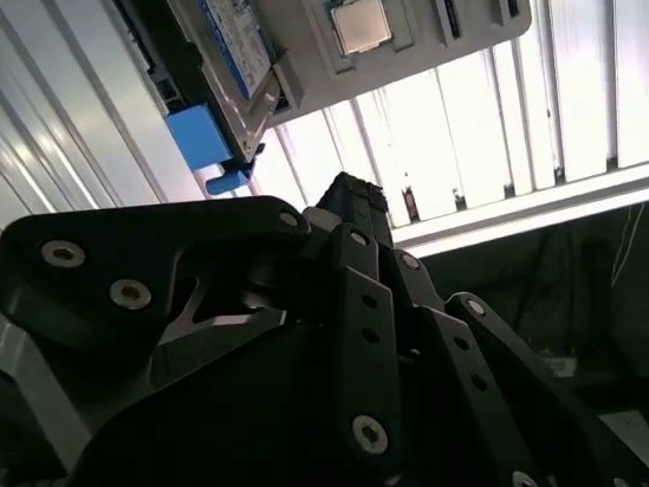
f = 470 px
How far is the small square processor chip near 361,23 from where the picture was taken? Use cm.
=> 29.8
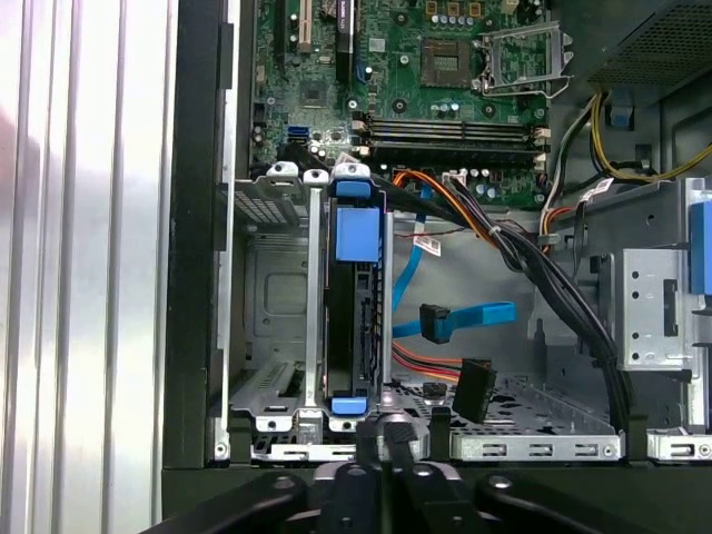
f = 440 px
How far is the surface at 692,261 from where the picture was taken? Use cm.
=> 21.7
